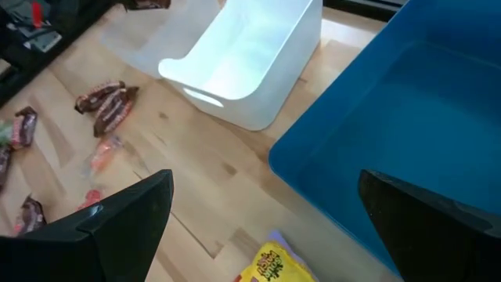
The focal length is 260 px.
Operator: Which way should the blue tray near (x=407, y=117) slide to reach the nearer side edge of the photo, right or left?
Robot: right
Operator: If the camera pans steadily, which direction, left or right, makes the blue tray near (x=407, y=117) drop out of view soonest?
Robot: left
